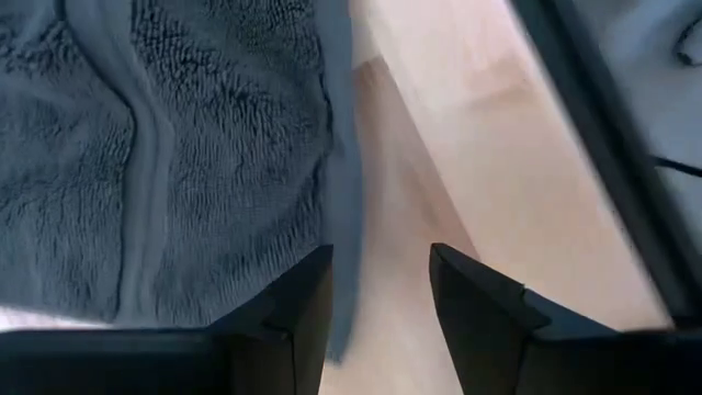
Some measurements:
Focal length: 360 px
Advance the TCP 0.1 m along its approach direction: would it remain short of the towel at (169,146)?
No.
What side-to-side motion aligns the claw with the towel at (169,146)?
Left 0.094 m.
